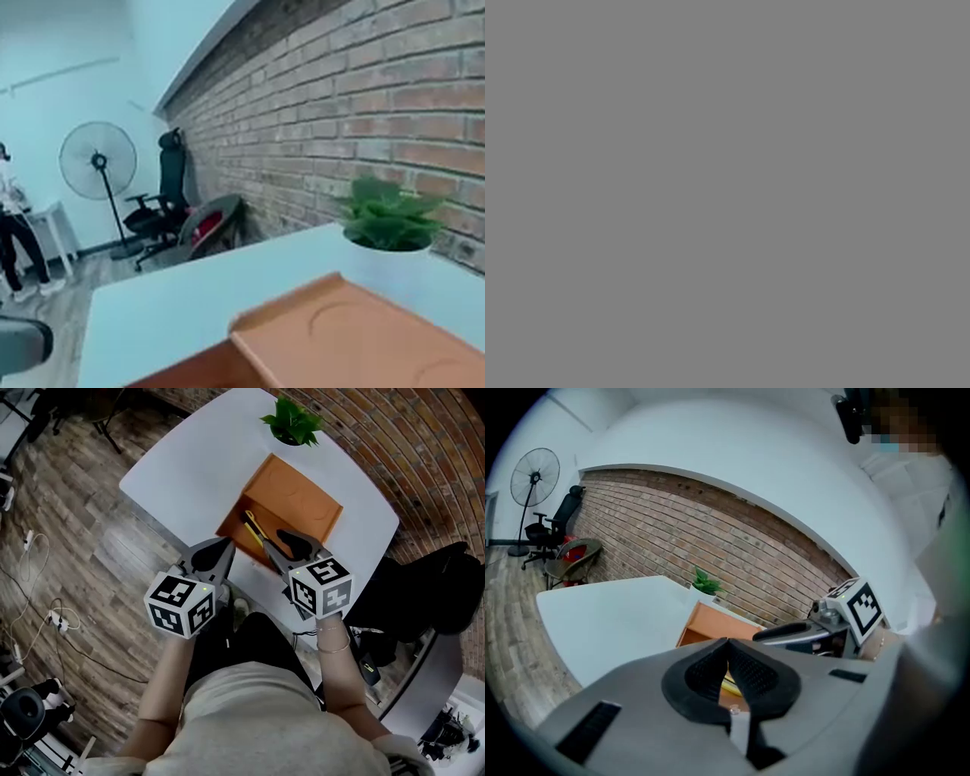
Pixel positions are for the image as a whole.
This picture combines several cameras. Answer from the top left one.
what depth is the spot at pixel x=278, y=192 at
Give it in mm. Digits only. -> 1205
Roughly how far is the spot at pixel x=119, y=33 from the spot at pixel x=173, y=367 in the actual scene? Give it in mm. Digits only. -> 3444
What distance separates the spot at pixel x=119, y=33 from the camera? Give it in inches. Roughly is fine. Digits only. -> 107
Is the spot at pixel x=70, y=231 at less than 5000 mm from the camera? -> Yes
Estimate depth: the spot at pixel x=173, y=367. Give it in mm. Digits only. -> 190
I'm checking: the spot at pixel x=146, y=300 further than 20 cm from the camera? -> Yes
